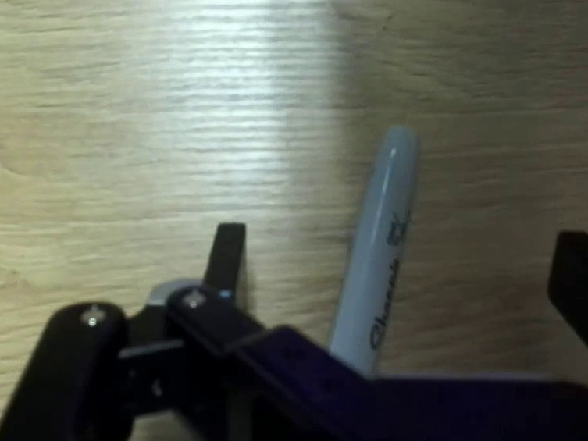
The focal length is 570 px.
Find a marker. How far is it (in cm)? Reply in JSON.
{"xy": [364, 300], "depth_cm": 17.5}
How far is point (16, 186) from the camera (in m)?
0.186
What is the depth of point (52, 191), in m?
0.187
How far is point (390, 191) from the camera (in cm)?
18.2
